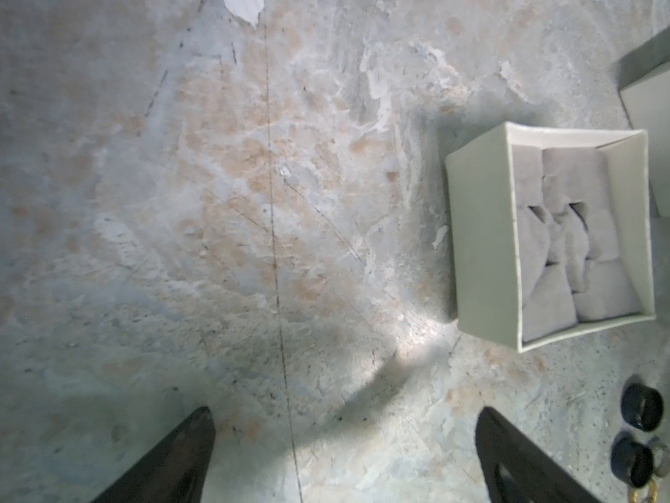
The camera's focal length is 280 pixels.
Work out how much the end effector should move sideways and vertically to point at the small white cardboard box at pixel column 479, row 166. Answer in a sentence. The sideways and vertical offset from the gripper's axis to the small white cardboard box at pixel column 479, row 166 is 49 mm to the right and 69 mm up.
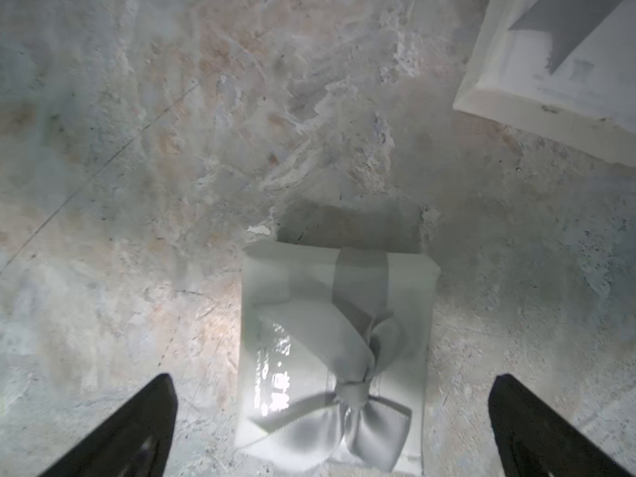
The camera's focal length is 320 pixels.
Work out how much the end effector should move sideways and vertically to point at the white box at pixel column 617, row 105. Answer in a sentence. The sideways and vertical offset from the gripper's axis to the white box at pixel column 617, row 105 is 96 mm to the right and 71 mm up.
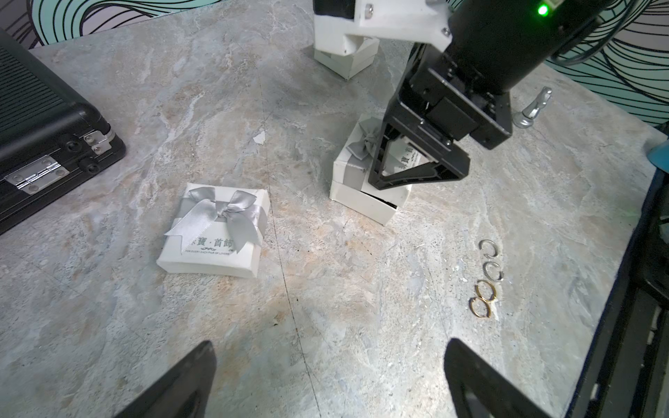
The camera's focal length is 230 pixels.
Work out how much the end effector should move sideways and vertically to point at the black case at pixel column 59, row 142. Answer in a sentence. The sideways and vertical offset from the gripper's axis to the black case is 240 mm to the left and 47 mm up.
